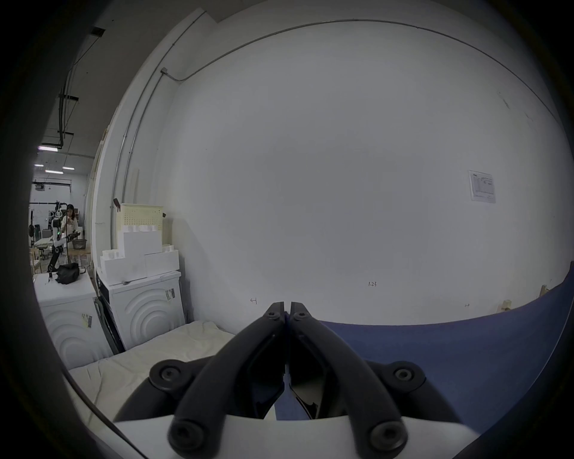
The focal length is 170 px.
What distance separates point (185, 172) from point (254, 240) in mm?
887

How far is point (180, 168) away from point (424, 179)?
172.7cm

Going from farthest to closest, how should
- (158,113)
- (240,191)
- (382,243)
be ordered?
(158,113) > (240,191) > (382,243)

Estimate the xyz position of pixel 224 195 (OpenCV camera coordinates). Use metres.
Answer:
(-0.399, -0.219, 1.018)

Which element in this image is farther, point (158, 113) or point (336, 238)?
point (158, 113)

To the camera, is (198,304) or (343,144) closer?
(343,144)

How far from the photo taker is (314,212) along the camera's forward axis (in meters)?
0.81

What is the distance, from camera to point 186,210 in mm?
1181

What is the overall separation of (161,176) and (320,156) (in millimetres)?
1597

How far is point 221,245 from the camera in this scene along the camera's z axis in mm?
1030

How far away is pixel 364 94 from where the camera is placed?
68.2cm

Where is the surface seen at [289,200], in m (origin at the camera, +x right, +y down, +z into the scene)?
(0.011, -0.149, 0.857)

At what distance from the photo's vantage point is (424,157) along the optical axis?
23.49 inches

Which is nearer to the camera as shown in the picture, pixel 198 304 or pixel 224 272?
pixel 224 272

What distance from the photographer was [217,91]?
1.10 metres

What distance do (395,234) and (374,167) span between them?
329 mm

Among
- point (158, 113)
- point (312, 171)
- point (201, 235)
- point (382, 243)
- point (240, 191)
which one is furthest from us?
point (158, 113)

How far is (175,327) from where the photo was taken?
944mm

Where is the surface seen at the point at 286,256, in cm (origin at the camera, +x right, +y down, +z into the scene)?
(-0.4, 13.9, 86.7)

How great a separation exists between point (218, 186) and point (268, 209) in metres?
0.42

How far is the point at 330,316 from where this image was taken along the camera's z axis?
0.78m

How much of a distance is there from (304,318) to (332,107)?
1.02 m

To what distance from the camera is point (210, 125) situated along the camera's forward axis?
1.10m
